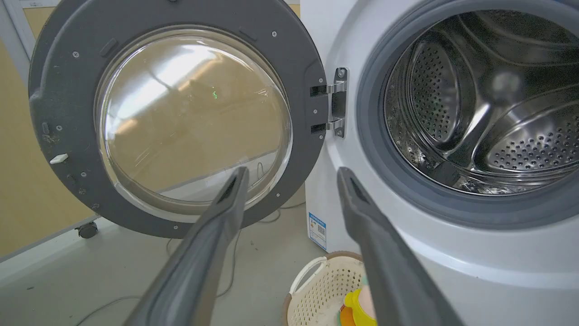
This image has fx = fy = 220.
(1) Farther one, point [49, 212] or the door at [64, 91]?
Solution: point [49, 212]
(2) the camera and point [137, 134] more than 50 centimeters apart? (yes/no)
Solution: no
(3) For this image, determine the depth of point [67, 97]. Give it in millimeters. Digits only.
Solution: 278
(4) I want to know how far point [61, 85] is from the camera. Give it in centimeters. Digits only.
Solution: 27.1
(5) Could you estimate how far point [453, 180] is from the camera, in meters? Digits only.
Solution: 0.582
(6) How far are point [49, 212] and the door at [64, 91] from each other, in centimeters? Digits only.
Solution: 71.9
